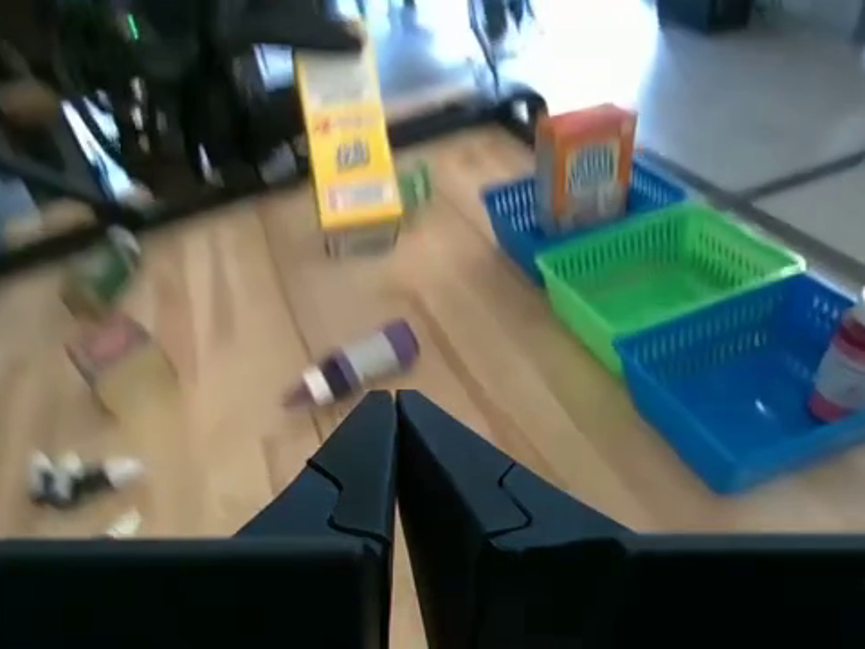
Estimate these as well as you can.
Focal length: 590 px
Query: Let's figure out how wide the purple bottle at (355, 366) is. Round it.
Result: 0.04 m
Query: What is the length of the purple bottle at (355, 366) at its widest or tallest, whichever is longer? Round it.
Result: 0.12 m
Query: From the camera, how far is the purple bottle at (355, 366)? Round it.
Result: 0.46 m
